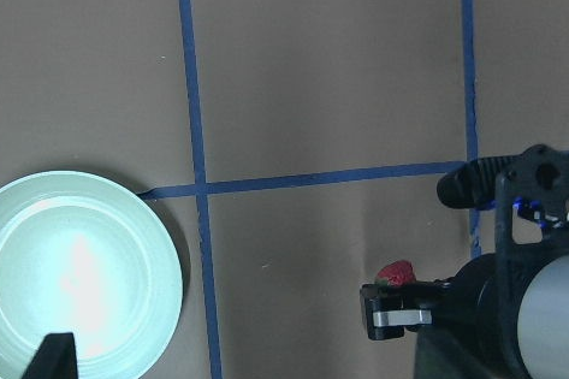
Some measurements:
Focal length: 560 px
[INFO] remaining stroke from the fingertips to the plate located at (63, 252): 0.32 m
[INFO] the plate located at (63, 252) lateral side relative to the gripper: left
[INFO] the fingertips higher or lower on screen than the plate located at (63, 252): lower
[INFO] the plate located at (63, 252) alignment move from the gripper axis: left: 0.14 m; down: 0.07 m
